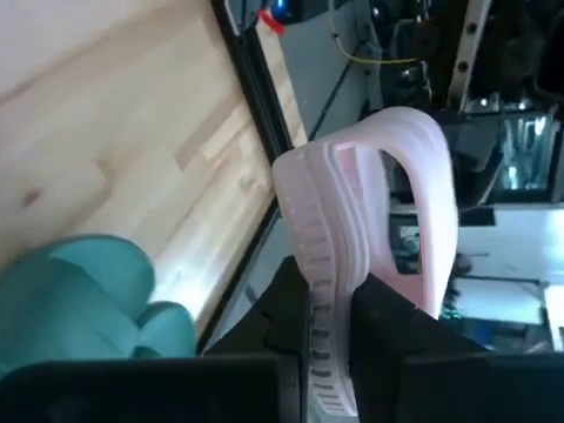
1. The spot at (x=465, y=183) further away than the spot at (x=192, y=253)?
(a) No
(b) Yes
a
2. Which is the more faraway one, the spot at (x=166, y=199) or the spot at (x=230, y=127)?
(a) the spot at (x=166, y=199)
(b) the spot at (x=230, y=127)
b
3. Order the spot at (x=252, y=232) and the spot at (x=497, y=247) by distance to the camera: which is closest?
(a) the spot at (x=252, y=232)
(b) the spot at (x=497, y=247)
a
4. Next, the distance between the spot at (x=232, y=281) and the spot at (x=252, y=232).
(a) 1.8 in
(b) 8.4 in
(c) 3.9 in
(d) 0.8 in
c
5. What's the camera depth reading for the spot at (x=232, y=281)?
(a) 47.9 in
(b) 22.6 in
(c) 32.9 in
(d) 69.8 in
b
